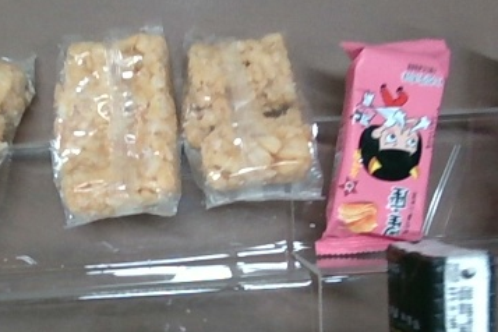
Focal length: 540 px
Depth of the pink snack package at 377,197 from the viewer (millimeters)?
283
